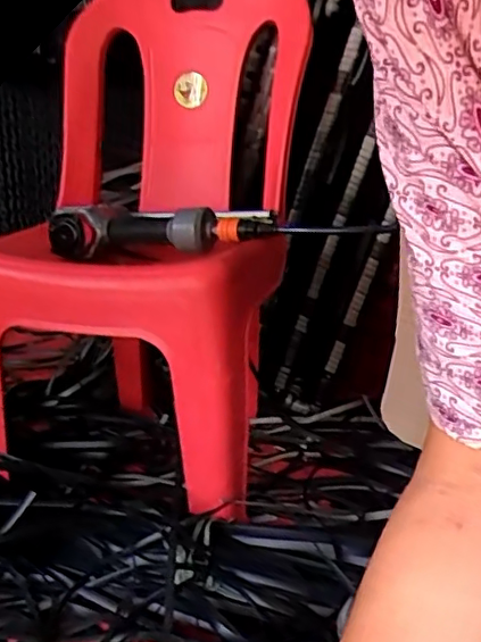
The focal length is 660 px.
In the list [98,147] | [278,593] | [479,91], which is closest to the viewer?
[479,91]

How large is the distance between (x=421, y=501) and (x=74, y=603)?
0.459m

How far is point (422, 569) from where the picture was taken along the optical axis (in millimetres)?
295

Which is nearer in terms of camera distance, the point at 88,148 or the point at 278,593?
the point at 278,593

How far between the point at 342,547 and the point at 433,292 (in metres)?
0.492

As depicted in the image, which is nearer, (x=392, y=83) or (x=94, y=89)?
(x=392, y=83)

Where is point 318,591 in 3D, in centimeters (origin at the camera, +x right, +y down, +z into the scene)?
(7.7, 26.7, 64.9)

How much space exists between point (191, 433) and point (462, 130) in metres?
0.519

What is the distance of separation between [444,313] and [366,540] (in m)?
0.515

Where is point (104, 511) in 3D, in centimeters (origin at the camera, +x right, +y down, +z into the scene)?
(-15.1, 21.2, 72.2)

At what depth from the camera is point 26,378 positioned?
110.5cm

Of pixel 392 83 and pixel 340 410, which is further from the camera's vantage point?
pixel 340 410

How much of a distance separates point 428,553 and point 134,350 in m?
0.803

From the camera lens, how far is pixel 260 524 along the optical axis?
778 mm

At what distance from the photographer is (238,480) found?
0.735 meters

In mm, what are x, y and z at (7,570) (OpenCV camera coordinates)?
(-245, 263, 681)

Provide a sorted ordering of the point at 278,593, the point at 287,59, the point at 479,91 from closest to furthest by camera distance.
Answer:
the point at 479,91
the point at 278,593
the point at 287,59

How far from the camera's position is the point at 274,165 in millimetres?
867

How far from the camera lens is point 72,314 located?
85.6 cm

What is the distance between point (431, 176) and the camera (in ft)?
0.828

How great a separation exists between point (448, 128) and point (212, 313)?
44.1cm

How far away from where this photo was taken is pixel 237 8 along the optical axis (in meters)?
0.929

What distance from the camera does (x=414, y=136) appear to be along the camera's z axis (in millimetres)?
248
